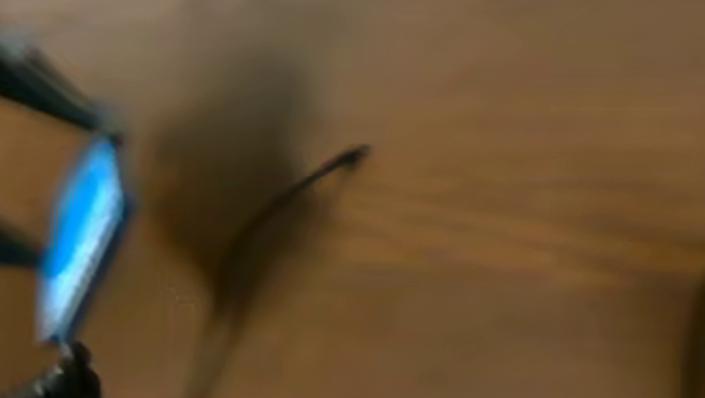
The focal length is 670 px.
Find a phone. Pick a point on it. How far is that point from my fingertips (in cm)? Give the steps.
Where the fingertips would meet: pixel (410, 393), depth ≈ 9.5 cm
Phone: pixel (80, 239), depth ≈ 26.3 cm
Forward = object depth - fingertip depth = 26.3 - 9.5 = 16.8 cm
Right of the fingertips ≈ -13.1 cm
Down from the fingertips ≈ 0.1 cm
Distance = √(forward² + right² + down²) = √(16.8² + (-13.1)² + 0.1²) = 21.3 cm
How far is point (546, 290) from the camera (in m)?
0.309
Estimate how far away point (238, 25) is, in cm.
57.1
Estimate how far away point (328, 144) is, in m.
0.430
